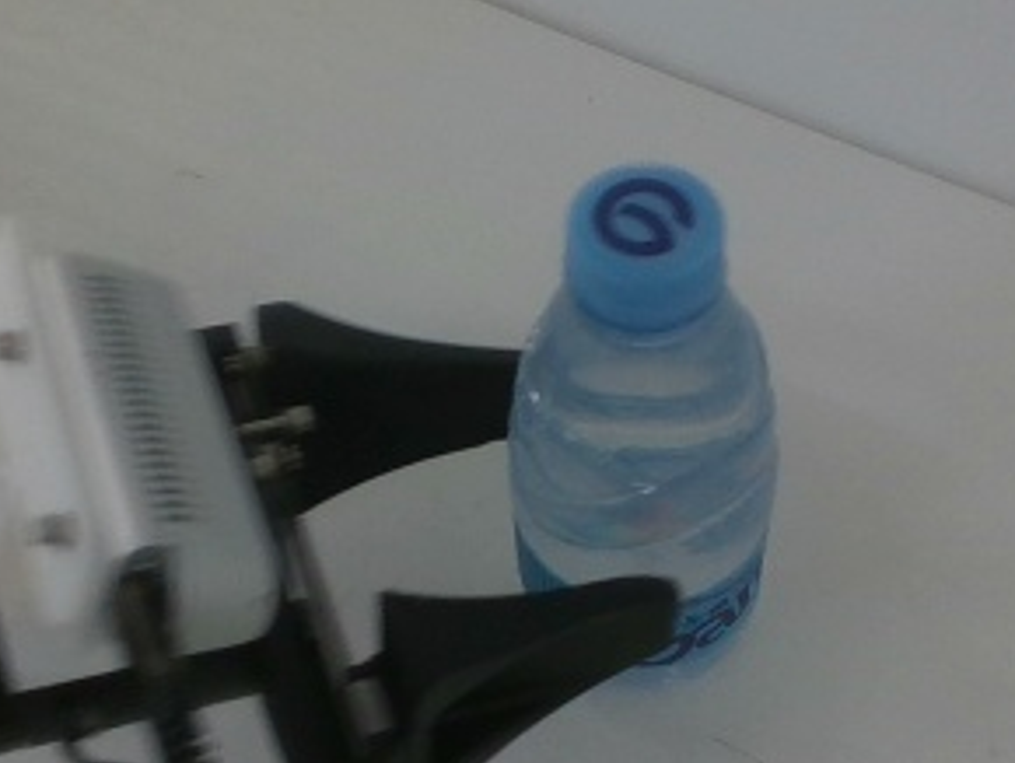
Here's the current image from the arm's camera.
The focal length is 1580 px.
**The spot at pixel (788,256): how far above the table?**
Its height is 0.0 centimetres.

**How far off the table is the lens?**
It's 40.7 centimetres up.

